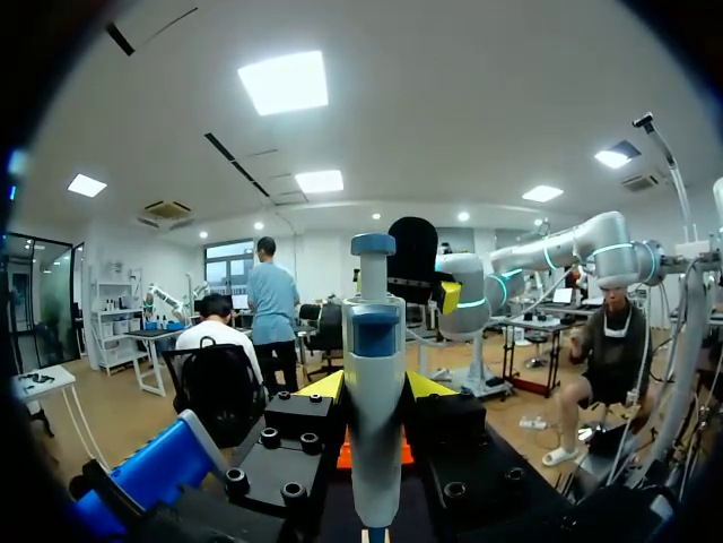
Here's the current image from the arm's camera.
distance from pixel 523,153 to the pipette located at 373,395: 3.21 m.
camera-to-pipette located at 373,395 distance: 0.08 m.
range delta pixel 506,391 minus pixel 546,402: 0.35 m.
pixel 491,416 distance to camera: 1.65 m.
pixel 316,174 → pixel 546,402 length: 3.61 m.
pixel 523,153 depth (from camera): 2.18 m.
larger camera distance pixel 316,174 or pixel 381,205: Pixel 381,205.
